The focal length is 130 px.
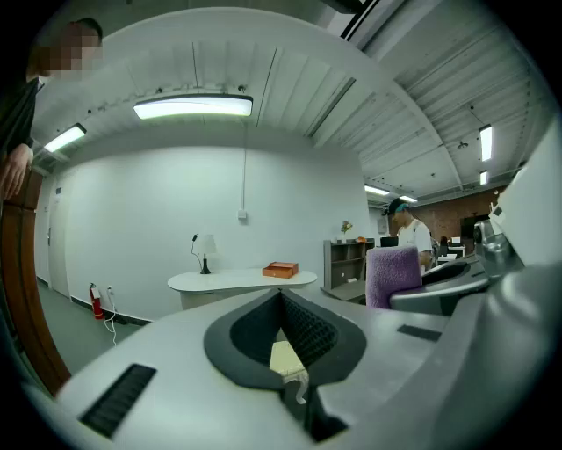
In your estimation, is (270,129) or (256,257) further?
(270,129)

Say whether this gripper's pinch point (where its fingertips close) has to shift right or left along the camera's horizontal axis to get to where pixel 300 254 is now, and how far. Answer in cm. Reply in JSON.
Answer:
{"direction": "right", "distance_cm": 24.8}

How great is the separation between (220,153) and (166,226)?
1.03m

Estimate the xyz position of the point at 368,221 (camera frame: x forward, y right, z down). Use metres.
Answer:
(1.919, 1.445, -0.055)

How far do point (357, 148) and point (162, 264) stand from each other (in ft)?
10.79

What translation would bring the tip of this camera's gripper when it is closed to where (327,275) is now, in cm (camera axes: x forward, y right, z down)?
(141.8, 59.4, 56.7)

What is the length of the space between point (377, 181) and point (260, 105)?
11.316 feet

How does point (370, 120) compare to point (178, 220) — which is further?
point (370, 120)

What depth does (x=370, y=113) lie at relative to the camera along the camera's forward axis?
4.130 ft

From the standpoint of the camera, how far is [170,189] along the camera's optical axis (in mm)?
1203

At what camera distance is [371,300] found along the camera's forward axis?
0.12 m

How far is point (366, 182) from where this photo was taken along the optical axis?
297.1 centimetres

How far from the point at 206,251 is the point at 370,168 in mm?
3401

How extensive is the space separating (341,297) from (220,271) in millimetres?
1274

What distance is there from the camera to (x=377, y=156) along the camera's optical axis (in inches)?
82.85

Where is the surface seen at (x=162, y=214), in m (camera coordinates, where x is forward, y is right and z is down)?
(1.158, -1.248, -0.122)

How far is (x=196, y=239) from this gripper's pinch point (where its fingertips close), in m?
1.23

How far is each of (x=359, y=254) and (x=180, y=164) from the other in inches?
102.03

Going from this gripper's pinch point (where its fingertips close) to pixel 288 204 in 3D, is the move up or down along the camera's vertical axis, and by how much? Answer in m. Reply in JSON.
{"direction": "up", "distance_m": 0.303}

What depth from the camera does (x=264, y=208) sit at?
1480 millimetres

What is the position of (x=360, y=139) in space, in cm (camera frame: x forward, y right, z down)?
(175.3, 133.0, -141.1)

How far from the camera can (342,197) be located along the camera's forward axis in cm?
181.6

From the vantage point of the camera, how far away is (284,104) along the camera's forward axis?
1281 millimetres

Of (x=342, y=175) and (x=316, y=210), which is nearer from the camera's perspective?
(x=316, y=210)

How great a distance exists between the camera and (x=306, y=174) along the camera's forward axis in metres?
1.68
